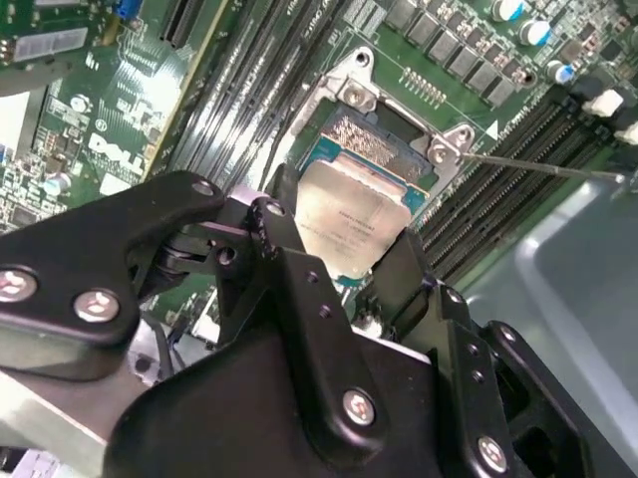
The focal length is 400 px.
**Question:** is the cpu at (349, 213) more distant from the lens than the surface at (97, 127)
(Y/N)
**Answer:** N.

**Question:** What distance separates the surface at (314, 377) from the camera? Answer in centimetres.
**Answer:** About 6.4 cm.

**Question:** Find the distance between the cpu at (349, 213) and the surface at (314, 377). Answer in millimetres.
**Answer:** About 88 mm.

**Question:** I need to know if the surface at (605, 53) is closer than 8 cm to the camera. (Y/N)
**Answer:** N.

